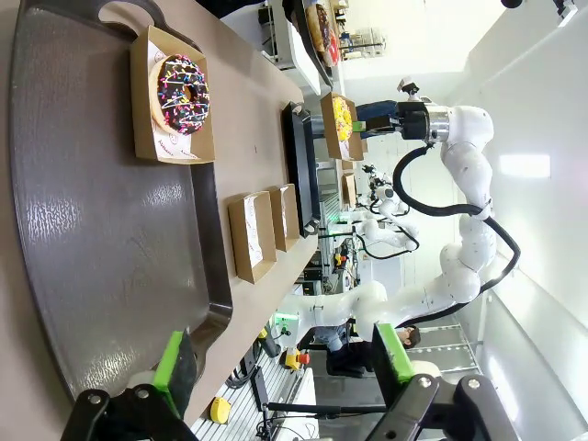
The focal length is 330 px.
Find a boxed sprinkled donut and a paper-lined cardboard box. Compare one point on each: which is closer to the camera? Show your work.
Boxed sprinkled donut: at (172, 109), depth ≈ 31.9 cm
Paper-lined cardboard box: at (243, 233), depth ≈ 52.5 cm
Compare the depths: 31.9 < 52.5
Closer to the camera: boxed sprinkled donut
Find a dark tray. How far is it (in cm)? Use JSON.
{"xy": [119, 229], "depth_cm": 28.5}
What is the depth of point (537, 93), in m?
2.134
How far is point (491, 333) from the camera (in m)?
3.435
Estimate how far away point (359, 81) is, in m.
4.236
